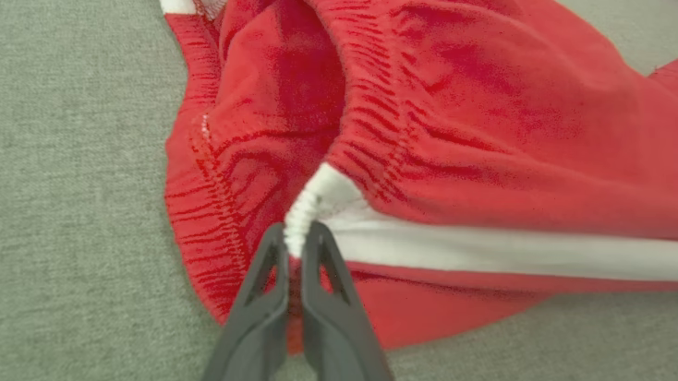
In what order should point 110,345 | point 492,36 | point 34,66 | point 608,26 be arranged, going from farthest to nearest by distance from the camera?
point 608,26 → point 34,66 → point 492,36 → point 110,345

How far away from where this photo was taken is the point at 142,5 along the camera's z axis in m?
0.202

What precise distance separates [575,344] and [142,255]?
14.1 centimetres

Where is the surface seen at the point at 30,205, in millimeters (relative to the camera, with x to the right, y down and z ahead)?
(-92, 4, 122)

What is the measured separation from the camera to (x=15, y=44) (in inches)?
6.43

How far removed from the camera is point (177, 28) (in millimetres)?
185

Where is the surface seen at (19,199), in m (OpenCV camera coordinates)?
(-0.095, 0.002, 0.122)

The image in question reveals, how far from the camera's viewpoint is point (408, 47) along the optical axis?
0.122 metres

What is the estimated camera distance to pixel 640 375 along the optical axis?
0.498ft

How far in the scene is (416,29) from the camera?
12.2 centimetres

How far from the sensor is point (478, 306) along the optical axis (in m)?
0.139

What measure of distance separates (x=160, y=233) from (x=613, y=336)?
15.5 cm

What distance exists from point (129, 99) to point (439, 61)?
4.28 inches

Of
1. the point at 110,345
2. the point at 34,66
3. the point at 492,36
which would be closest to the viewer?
the point at 110,345

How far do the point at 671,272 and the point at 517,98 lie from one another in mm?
82

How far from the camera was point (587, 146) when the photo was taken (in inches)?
5.82

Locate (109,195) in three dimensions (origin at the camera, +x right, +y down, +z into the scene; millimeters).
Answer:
(-72, 1, 132)

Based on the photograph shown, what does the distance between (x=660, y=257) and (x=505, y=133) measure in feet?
0.220

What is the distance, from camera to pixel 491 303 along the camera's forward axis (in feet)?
0.465

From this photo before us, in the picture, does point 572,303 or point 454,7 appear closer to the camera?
point 454,7

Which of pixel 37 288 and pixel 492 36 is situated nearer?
pixel 37 288

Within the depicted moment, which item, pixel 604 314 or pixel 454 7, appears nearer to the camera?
pixel 454 7
